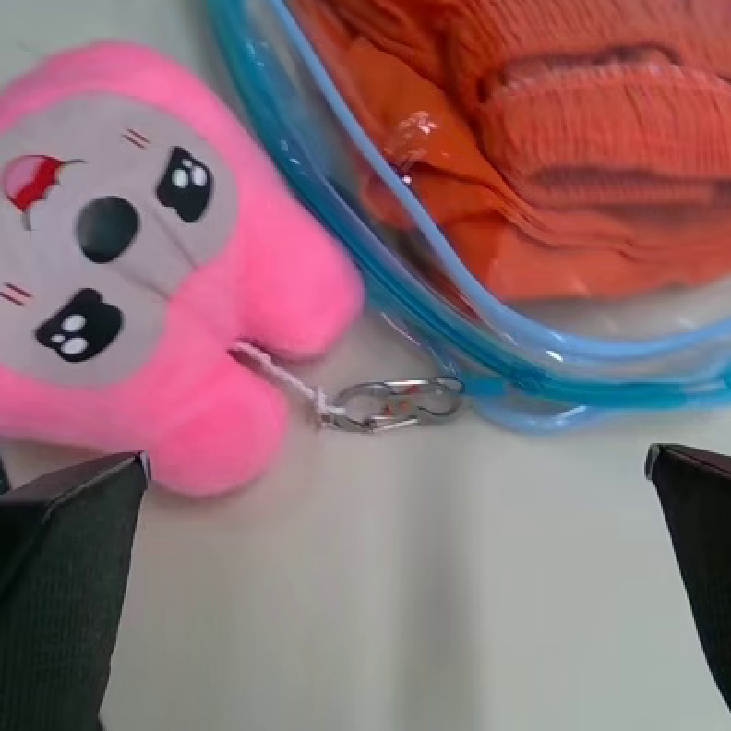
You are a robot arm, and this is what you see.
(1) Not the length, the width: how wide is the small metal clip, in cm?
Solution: 1.2 centimetres.
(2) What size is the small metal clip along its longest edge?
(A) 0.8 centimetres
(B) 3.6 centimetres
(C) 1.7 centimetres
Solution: B
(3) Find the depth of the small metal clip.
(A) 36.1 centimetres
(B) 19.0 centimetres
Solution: B
